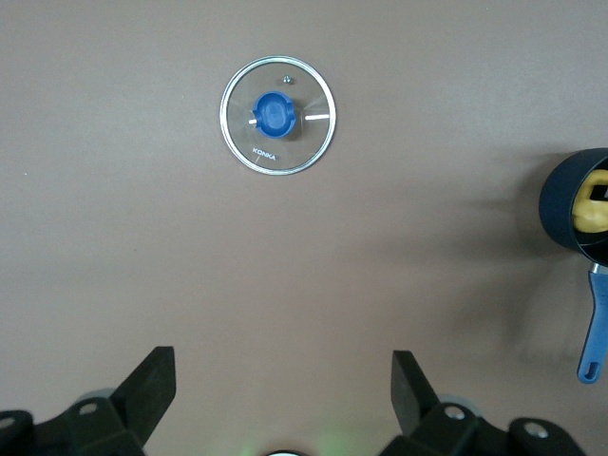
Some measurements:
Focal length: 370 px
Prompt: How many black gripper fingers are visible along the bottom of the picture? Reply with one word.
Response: Two

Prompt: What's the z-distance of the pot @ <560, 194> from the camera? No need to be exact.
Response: 52 cm

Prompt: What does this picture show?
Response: A clear round lid with a blue knob lies on a plain greyish-beige surface, with a dark blue pot holding something yellow at the right edge and two black gripper fingers at the bottom.

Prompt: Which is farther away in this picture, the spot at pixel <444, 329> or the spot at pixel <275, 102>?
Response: the spot at pixel <444, 329>

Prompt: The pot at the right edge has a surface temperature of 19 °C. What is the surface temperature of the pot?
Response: The pot's surface temperature is 19 °C.

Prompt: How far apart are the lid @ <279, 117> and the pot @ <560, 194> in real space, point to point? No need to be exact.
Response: 41 cm

